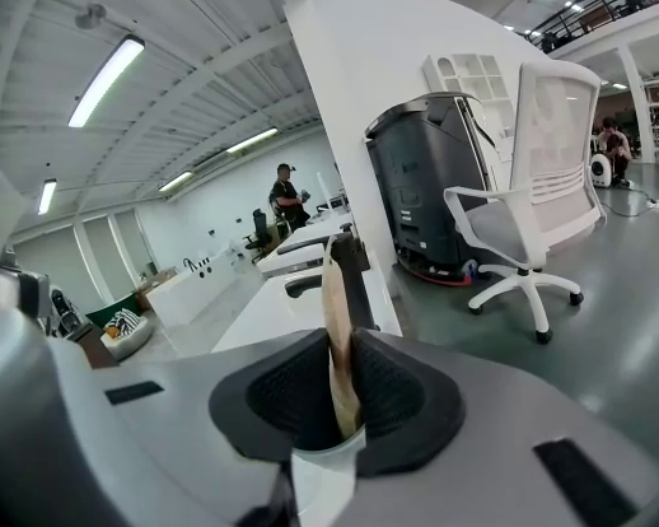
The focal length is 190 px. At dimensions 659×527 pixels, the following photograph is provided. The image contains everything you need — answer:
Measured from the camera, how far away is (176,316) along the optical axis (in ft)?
8.395

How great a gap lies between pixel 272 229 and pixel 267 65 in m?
3.301

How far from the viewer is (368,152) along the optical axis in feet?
3.884

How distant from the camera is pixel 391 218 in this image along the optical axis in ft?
4.262

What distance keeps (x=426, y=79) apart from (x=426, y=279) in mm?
2231

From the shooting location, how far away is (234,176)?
4.586 m

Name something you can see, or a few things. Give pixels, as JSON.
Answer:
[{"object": "toothbrush", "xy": [335, 325]}]

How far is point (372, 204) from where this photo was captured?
4.320 ft

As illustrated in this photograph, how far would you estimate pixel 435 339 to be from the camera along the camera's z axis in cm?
75.0

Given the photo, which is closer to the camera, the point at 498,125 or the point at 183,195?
the point at 498,125

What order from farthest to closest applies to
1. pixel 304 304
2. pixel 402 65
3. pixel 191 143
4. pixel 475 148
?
pixel 191 143
pixel 402 65
pixel 475 148
pixel 304 304

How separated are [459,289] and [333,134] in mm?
1286

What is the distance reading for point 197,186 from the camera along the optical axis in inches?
185.14

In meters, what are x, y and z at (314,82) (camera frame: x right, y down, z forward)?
(-0.128, -1.274, 1.017)

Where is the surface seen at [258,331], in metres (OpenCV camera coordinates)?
(-0.173, 0.169, 0.459)

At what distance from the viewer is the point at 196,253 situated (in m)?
5.370

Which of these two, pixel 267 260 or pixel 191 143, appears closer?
pixel 267 260

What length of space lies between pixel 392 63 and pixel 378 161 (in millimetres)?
1569
